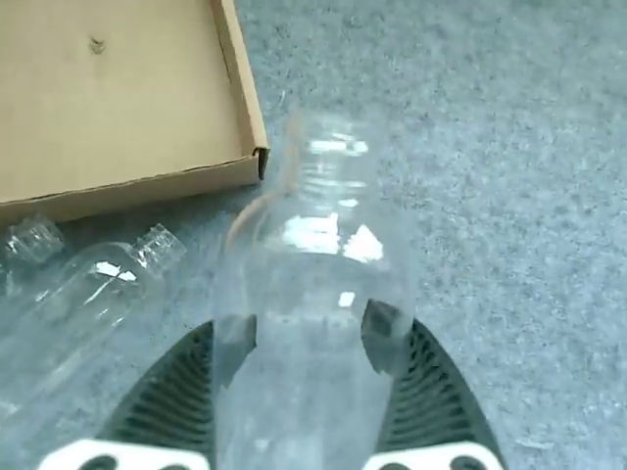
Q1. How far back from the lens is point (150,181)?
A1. 18.6 cm

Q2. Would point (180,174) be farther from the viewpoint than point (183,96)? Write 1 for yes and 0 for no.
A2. 0

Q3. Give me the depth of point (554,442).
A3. 22.2 cm

